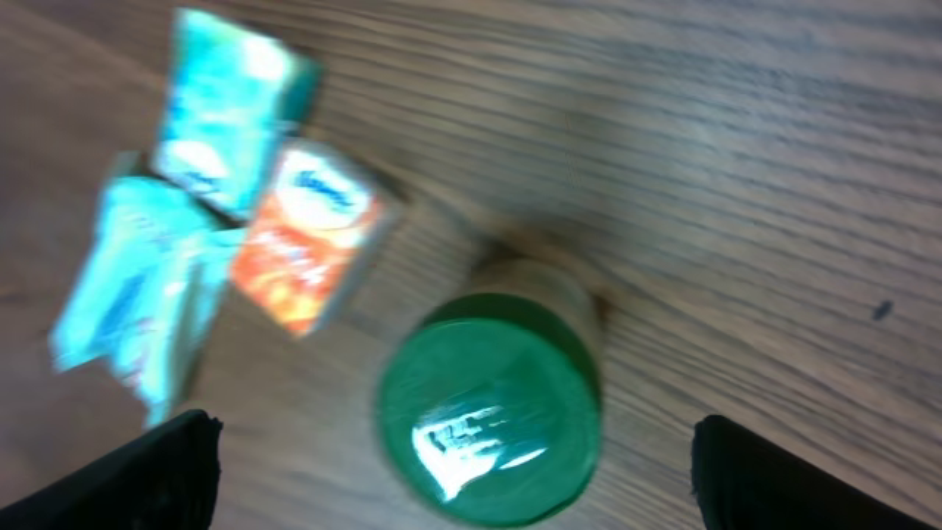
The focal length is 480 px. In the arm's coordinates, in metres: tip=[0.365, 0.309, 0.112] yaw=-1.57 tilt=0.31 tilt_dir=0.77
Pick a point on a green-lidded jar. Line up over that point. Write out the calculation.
Green-lidded jar: at (489, 389)
Going straight down, the gripper lands at: (493, 372)
Offset right in the image: about -0.001 m
Offset up in the image: about -0.005 m
Image right, in the arm's axes = (cos(yaw), sin(yaw)) = (cos(-1.57), sin(-1.57)) = (0.001, -1.000)
Image up, in the arm's axes = (-sin(yaw), cos(yaw)) = (1.000, 0.001)
Move = offset right * image right + offset up * image up = -0.001 * (0.001, -1.000) + (-0.005) * (1.000, 0.001) = (-0.005, 0.001) m
Goal = tip + move = (0.365, 0.309) + (-0.005, 0.001) = (0.360, 0.310) m
Length of the move = sqrt((-0.005)^2 + 0.001^2) = 0.005 m
Lined up before moving (within 0.02 m)? 0.005 < 0.02, so yes
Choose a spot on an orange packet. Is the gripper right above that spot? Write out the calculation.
Orange packet: at (326, 214)
Going straight down, the gripper lands at: (493, 372)
Offset right in the image: about -0.078 m
Offset up in the image: about 0.034 m
Image right, in the arm's axes = (cos(yaw), sin(yaw)) = (cos(-1.57), sin(-1.57)) = (0.001, -1.000)
Image up, in the arm's axes = (-sin(yaw), cos(yaw)) = (1.000, 0.001)
Move = offset right * image right + offset up * image up = -0.078 * (0.001, -1.000) + 0.034 * (1.000, 0.001) = (0.034, 0.078) m
Goal = tip + move = (0.365, 0.309) + (0.034, 0.078) = (0.399, 0.387) m
Length of the move = sqrt(0.034^2 + 0.078^2) = 0.085 m
Lined up (within 0.02 m)? 0.085 >= 0.02, so no
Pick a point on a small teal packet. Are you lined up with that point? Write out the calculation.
Small teal packet: at (243, 81)
Going straight down, the gripper lands at: (493, 372)
Offset right in the image: about -0.113 m
Offset up in the image: about 0.086 m
Image right, in the arm's axes = (cos(yaw), sin(yaw)) = (cos(-1.57), sin(-1.57)) = (0.001, -1.000)
Image up, in the arm's axes = (-sin(yaw), cos(yaw)) = (1.000, 0.001)
Move = offset right * image right + offset up * image up = -0.113 * (0.001, -1.000) + 0.086 * (1.000, 0.001) = (0.086, 0.113) m
Goal = tip + move = (0.365, 0.309) + (0.086, 0.113) = (0.451, 0.422) m
Length of the move = sqrt(0.086^2 + 0.113^2) = 0.142 m
Lined up (within 0.02 m)? 0.142 >= 0.02, so no
